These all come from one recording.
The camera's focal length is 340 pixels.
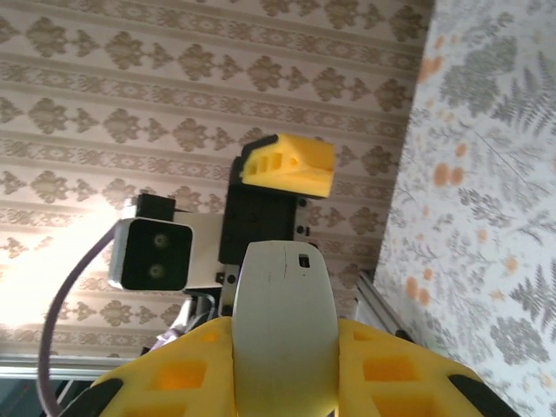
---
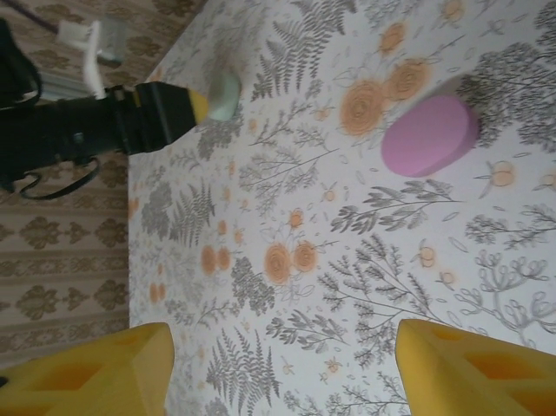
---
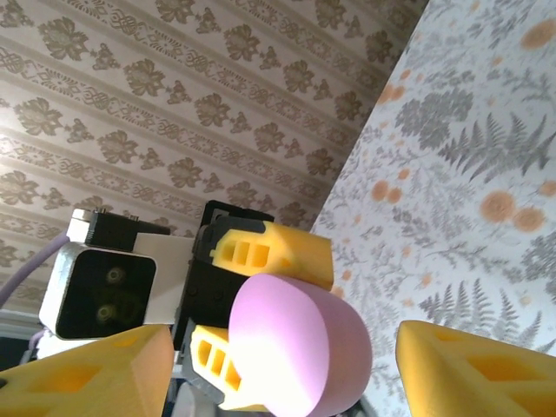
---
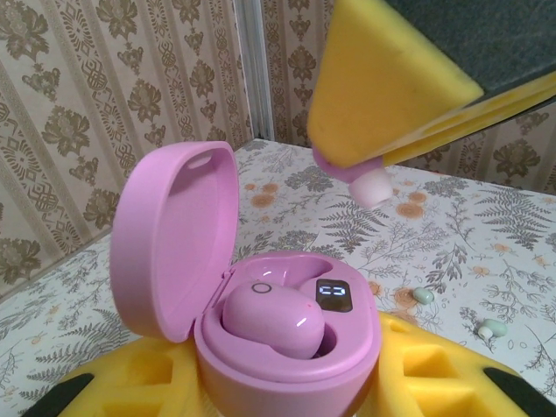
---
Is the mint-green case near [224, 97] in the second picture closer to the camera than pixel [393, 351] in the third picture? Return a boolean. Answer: True
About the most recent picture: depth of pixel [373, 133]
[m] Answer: 0.074 metres
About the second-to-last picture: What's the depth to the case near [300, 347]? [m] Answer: 0.092 metres
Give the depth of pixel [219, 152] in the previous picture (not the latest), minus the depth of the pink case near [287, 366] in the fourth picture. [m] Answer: 0.663 metres
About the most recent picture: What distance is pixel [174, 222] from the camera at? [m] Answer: 0.078 metres
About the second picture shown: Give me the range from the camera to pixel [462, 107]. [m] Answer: 0.195 metres
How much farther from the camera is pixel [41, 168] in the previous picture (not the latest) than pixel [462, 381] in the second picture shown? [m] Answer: 0.561 metres
